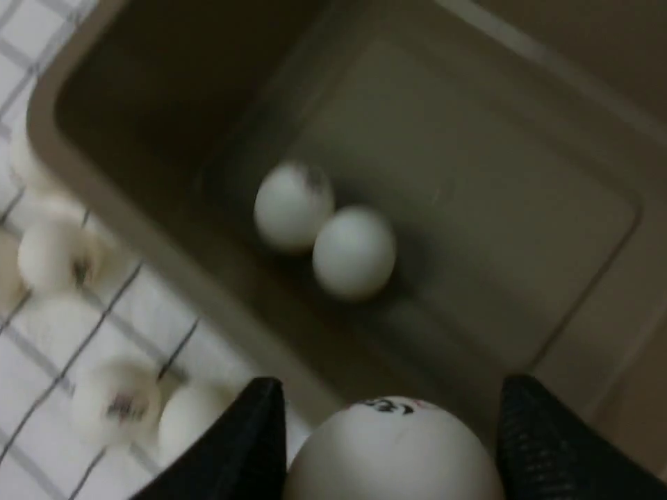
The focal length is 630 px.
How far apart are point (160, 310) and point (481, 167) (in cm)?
18.3

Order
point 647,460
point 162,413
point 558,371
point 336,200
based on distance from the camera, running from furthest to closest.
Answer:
point 336,200 → point 162,413 → point 558,371 → point 647,460

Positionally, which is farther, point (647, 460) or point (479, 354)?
point (479, 354)

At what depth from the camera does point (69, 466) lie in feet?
1.089

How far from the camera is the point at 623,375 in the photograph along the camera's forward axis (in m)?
0.266

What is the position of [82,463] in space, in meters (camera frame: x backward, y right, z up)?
(-0.331, -0.128, -0.110)

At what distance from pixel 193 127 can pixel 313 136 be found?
0.205 ft

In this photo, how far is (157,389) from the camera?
32.3 cm

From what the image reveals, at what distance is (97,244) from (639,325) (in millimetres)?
284

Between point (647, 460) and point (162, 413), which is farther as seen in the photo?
point (162, 413)

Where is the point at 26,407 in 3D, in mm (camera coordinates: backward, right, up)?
(-348, -164, -84)

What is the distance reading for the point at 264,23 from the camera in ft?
1.110

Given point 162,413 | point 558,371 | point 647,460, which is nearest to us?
point 647,460

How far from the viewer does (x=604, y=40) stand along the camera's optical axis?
300mm

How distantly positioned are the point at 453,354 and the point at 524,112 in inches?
4.94

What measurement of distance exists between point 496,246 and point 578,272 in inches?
1.54

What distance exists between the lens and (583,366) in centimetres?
27.6

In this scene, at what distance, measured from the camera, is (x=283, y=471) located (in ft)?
0.357

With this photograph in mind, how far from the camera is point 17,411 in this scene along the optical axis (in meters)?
0.349

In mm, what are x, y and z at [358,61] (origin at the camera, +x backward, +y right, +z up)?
(-343, 14, 102)

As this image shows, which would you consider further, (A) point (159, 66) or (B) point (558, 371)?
(A) point (159, 66)

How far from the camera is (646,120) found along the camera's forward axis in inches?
11.55

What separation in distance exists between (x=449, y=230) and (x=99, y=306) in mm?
193
